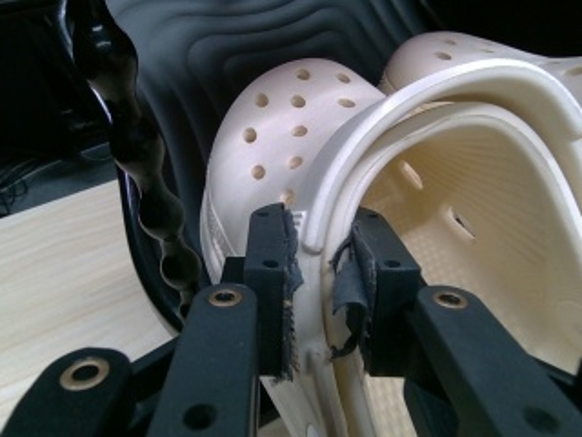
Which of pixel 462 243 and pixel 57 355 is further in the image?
pixel 57 355

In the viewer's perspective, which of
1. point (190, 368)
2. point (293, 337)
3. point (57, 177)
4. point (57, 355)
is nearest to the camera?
point (190, 368)

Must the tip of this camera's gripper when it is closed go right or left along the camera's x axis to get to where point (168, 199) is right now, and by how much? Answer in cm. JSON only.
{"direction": "left", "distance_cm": 5.0}

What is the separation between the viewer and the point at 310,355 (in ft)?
0.28

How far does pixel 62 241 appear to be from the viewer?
1.322ft

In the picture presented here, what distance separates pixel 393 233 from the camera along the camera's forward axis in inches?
3.64

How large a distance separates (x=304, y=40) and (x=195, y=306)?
27.5cm

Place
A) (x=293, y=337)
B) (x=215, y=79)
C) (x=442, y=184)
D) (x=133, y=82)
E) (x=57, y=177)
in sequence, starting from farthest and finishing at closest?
(x=57, y=177) > (x=215, y=79) > (x=442, y=184) > (x=133, y=82) > (x=293, y=337)

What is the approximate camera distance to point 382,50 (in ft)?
1.05

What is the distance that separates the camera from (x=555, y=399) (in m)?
0.05

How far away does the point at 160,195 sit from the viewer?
0.439ft

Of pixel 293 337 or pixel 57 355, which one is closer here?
pixel 293 337

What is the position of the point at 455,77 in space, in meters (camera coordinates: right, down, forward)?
(0.037, -0.032, 0.090)

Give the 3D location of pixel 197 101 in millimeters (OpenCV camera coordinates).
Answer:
(-64, -80, 267)

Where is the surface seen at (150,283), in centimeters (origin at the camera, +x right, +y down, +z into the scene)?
(-6.9, 3.2, 19.2)

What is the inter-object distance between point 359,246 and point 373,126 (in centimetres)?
2.7

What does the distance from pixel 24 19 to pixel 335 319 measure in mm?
1793

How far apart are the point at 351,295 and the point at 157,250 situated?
0.14 m

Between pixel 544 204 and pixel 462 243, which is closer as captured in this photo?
pixel 544 204

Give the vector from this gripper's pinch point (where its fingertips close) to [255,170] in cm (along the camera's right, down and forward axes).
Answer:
(-2.1, -2.1, 4.4)

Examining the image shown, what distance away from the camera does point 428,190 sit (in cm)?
18.1

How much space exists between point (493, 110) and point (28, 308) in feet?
1.26

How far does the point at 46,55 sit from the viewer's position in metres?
1.53

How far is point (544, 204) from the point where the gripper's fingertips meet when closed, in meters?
0.07

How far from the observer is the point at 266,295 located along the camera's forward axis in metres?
0.08

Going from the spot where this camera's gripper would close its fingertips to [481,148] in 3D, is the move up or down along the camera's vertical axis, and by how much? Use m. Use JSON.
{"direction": "up", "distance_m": 0.025}

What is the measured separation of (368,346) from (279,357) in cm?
1.8
